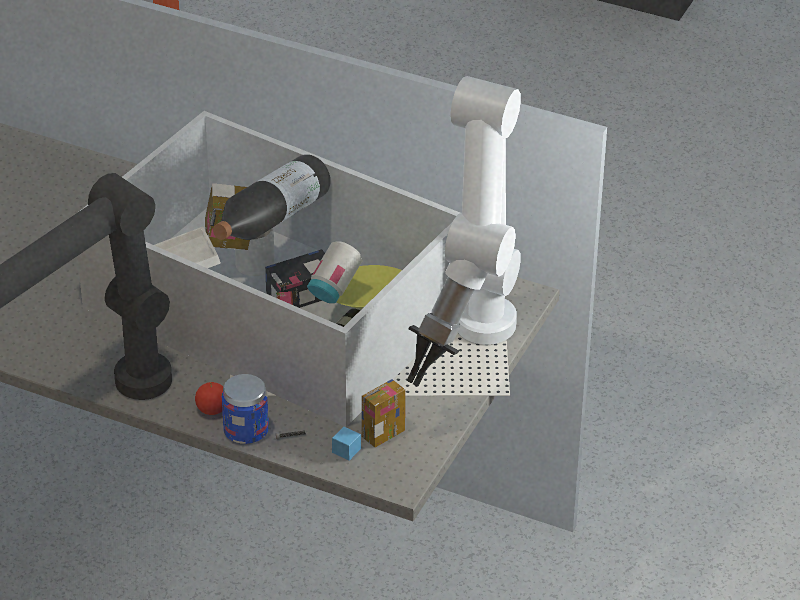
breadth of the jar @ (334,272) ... 0.06 metres
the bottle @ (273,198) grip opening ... 0.09 metres
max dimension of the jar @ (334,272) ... 0.11 metres
